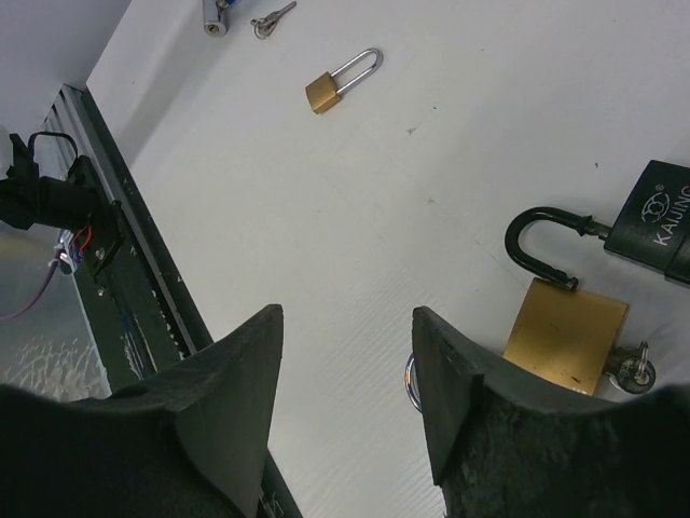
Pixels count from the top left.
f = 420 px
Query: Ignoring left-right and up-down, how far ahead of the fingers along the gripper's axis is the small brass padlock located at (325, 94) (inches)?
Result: 10.6
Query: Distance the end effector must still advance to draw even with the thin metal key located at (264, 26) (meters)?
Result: 0.390
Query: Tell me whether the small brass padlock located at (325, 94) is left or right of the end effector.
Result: left
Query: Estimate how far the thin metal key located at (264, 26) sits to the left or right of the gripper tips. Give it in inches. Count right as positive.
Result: -3.5
